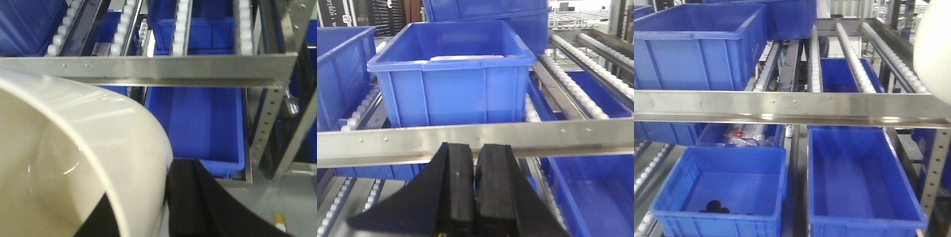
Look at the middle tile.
So is the steel rail at pixel [474, 142] further from the camera than 400 mm, would you say?
a: No
b: Yes
Answer: b
So is the surface at [440, 170] further from the camera than 200 mm, would you say?
a: No
b: Yes
Answer: a
So is the surface at [605, 47] further from the camera than 2000 mm, would you say?
a: Yes
b: No
Answer: b
So is the surface at [623, 158] further from the camera than 400 mm, would you say?
a: Yes
b: No
Answer: a
So is the surface at [563, 171] further from the camera than 2000 mm, would you say?
a: No
b: Yes
Answer: a
So is the surface at [455, 200] further from the camera than 100 mm, would you say?
a: Yes
b: No
Answer: b
